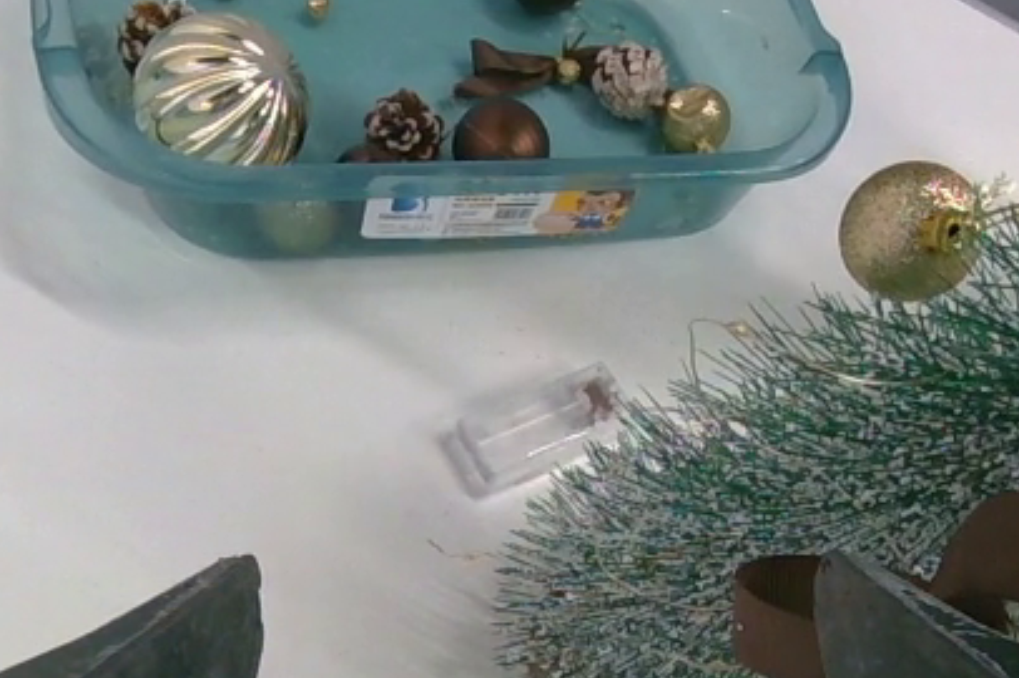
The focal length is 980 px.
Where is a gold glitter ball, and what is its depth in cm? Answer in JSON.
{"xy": [909, 249], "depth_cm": 26.3}
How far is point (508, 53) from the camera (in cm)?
54.2
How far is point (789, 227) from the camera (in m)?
0.55
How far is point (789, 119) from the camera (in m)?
0.50
